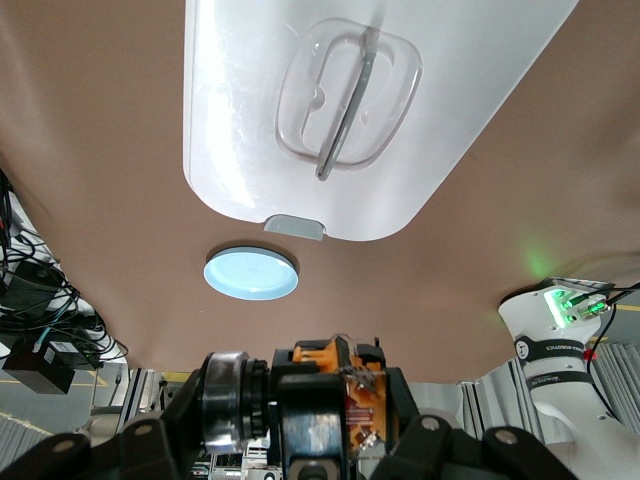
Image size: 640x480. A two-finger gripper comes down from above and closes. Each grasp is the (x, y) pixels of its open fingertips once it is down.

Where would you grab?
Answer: [[322, 107], [357, 120]]

